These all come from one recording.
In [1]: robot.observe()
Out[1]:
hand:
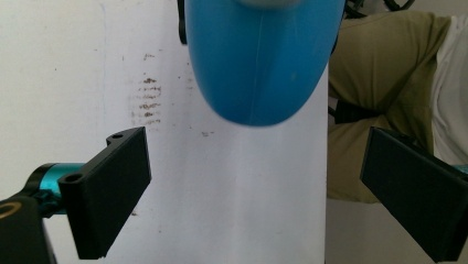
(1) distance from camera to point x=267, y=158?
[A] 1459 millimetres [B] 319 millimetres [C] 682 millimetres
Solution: [B] 319 millimetres
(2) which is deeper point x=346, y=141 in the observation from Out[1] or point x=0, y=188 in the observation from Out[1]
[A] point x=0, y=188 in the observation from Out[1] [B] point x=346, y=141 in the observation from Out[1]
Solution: [B] point x=346, y=141 in the observation from Out[1]
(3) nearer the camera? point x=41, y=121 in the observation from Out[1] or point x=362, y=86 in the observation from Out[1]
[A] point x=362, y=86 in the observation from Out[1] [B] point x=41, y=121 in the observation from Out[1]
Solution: [B] point x=41, y=121 in the observation from Out[1]
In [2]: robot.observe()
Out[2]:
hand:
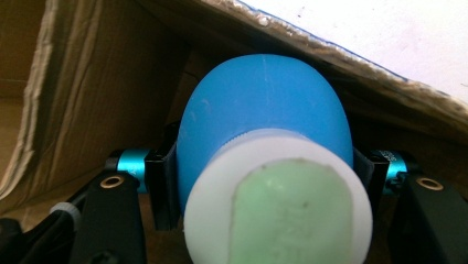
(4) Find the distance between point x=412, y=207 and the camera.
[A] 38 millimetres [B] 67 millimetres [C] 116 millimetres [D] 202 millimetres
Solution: [B] 67 millimetres
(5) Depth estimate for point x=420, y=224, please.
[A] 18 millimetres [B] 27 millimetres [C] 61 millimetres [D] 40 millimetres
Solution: [C] 61 millimetres
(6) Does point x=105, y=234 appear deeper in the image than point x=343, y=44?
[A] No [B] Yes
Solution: [A] No
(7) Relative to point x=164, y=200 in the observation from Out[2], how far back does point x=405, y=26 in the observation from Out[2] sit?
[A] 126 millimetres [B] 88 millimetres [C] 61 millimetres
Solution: [A] 126 millimetres
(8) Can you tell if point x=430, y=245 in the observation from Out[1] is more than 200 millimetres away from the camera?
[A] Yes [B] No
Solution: [B] No
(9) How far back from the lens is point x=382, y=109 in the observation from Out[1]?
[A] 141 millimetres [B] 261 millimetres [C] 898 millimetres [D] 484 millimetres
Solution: [D] 484 millimetres
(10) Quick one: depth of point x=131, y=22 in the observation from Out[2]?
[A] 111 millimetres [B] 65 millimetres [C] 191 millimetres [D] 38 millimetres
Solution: [A] 111 millimetres
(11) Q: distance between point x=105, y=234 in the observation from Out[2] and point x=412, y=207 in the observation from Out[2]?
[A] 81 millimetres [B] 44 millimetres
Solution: [A] 81 millimetres
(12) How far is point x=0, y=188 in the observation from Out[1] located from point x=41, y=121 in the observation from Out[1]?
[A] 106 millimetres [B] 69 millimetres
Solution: [A] 106 millimetres
